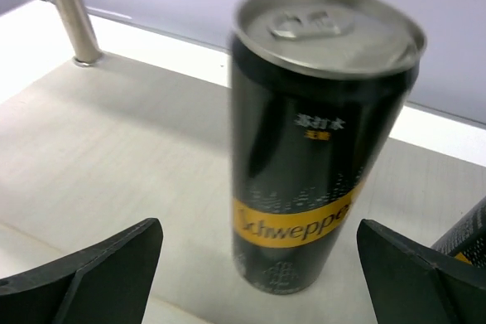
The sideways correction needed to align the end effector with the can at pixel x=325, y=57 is 1.8 cm right.
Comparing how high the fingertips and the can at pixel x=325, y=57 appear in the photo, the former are lower.
